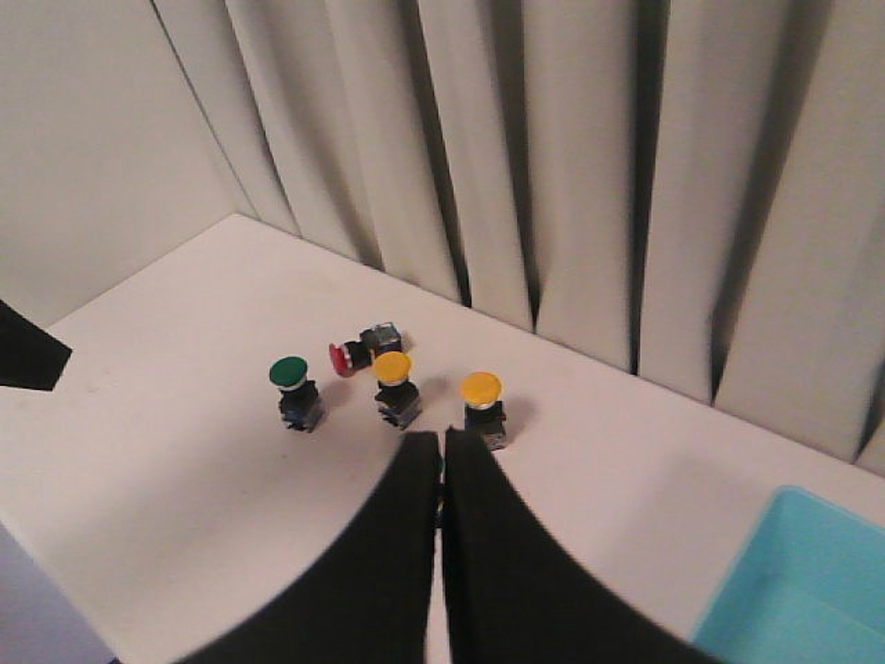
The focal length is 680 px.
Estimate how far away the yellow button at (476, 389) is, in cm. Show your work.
True size ≈ 3.6 cm
Endpoints: (461, 389), (501, 389)
Apparent size = 501 − 461 = 40 px
Distance = focal length × true size / apparent size = 680 × 3.6 / 40 = 61.2 cm
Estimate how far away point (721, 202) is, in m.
0.51
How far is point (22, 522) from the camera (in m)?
0.67
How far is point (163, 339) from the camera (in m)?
0.85
